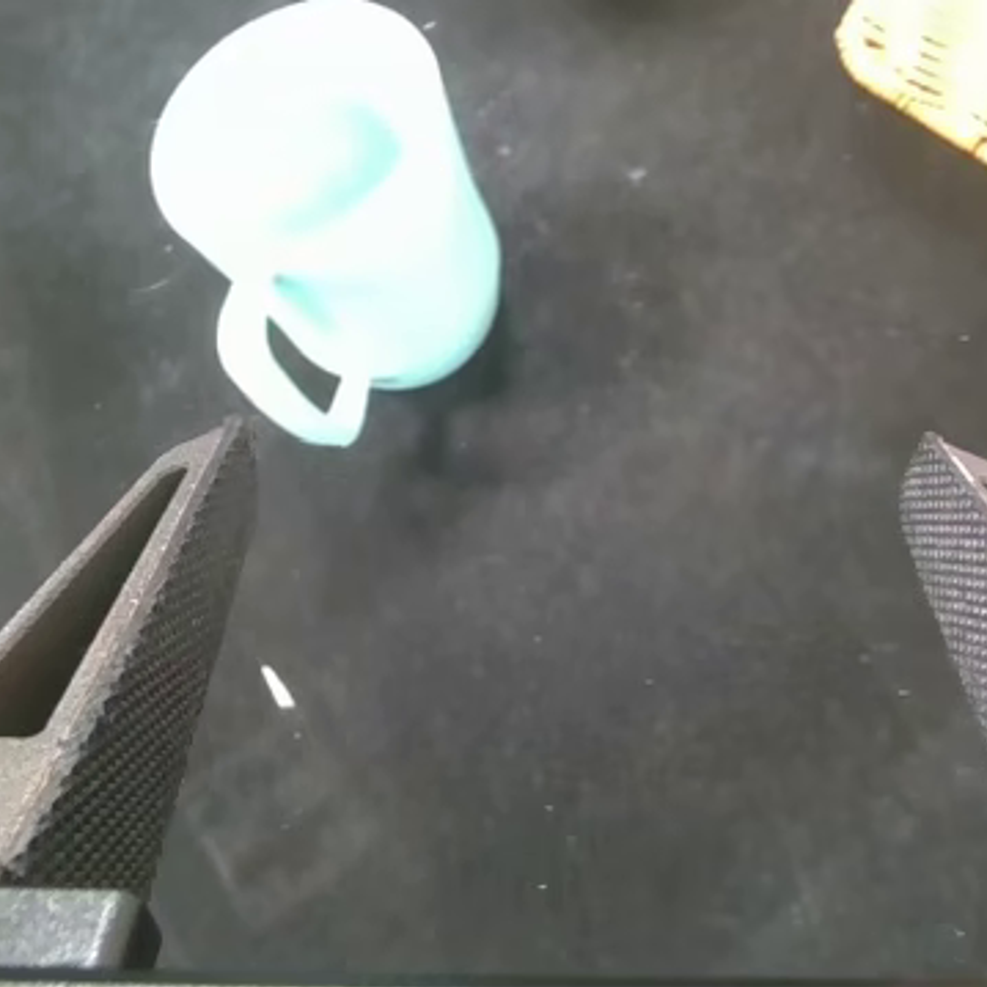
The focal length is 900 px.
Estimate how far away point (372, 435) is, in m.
0.298
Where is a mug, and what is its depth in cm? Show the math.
Pixel: (306, 111)
Endpoints: (215, 266), (466, 166)
Size in pixels = √((466 − 215)² + (266 − 166)²) = 270 px
Physical size ≈ 7.3 cm
Depth = focal length × physical size / size in pixels = 900 × 7.3 / 270 = 24.3 cm
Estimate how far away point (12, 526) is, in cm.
32.2
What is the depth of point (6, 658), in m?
0.087
